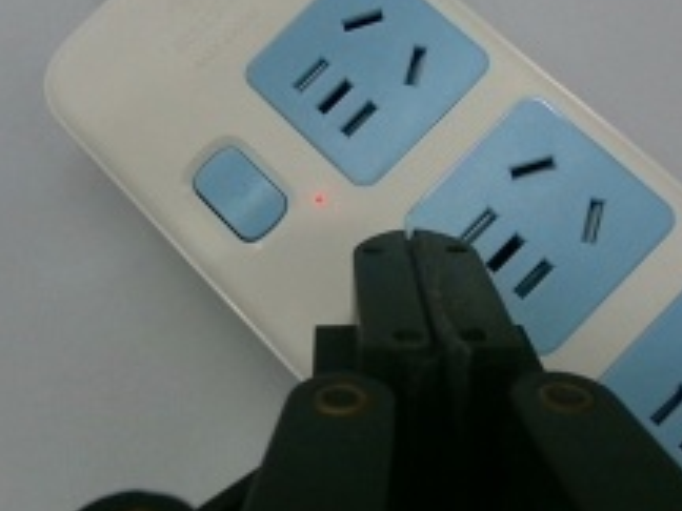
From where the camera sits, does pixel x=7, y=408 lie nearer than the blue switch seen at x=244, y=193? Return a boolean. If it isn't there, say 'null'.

false

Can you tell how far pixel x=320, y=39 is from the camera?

~12.9 cm

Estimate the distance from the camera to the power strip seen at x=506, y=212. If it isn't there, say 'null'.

~11.8 cm

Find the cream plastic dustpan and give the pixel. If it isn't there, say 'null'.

null

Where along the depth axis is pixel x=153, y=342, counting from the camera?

~15.5 cm

